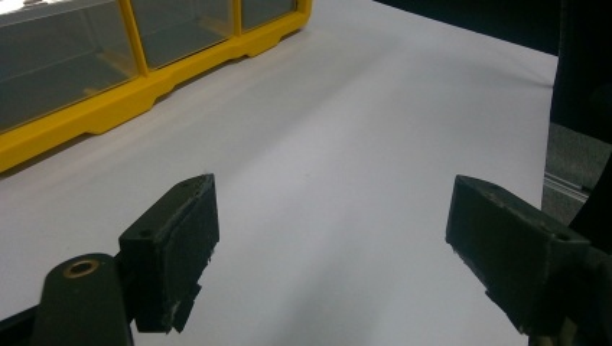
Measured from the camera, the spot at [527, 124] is 34 cm away.
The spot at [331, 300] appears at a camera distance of 19 cm.
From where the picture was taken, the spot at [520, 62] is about 45 cm away.
